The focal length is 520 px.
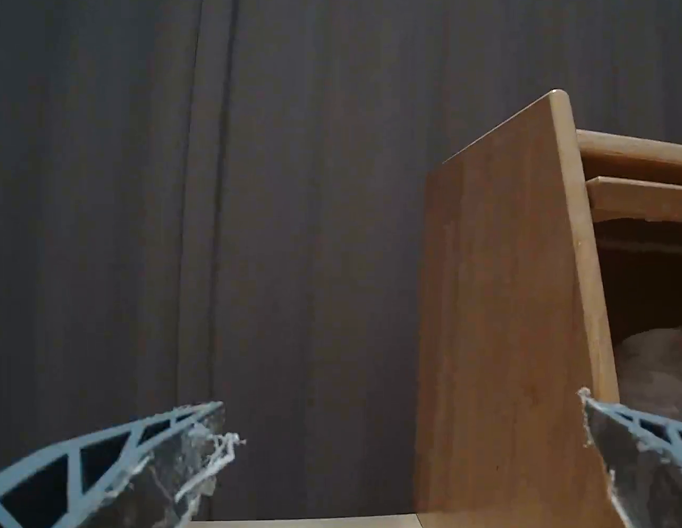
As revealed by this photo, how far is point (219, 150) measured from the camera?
42.78 inches

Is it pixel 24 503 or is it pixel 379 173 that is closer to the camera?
pixel 24 503

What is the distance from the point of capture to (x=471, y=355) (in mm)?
402

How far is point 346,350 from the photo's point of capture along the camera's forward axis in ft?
3.625

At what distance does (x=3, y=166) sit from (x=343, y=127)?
0.697 metres

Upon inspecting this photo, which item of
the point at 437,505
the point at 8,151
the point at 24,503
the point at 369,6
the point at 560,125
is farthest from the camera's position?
the point at 369,6

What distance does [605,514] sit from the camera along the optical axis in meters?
0.212

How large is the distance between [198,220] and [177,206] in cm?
5.0

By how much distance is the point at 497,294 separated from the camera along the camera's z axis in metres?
0.353

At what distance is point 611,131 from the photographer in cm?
118.8

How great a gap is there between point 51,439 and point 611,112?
4.810 feet

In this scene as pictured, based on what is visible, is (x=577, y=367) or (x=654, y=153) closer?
(x=577, y=367)

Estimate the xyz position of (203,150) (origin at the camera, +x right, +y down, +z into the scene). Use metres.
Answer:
(-0.285, -0.232, 1.078)

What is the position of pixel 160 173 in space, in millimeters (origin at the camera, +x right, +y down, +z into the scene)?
(-368, -183, 1065)

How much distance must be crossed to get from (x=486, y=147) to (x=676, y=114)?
3.789ft

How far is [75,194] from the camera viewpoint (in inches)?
41.11

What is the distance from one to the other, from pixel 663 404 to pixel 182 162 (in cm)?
97.7

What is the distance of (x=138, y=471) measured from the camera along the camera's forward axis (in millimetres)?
82

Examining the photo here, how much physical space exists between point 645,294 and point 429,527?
1.256 ft

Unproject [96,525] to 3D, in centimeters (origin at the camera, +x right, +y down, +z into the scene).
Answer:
(-3.6, 3.7, 7.2)

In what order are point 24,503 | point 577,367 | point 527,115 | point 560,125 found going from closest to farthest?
point 24,503, point 577,367, point 560,125, point 527,115

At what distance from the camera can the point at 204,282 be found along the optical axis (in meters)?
1.071

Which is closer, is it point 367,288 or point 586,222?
point 586,222
